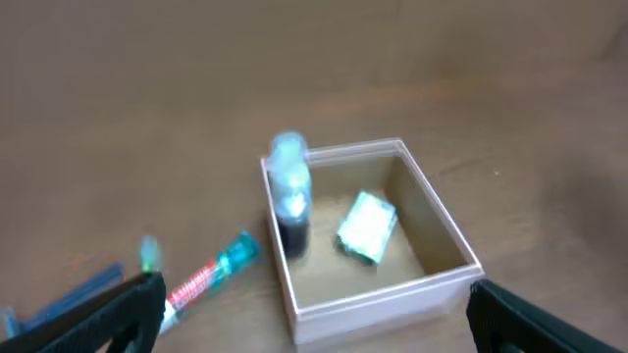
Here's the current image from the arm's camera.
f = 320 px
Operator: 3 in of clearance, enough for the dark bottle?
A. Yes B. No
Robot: A
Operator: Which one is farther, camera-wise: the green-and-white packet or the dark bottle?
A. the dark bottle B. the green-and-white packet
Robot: B
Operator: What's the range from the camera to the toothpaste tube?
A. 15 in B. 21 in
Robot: A
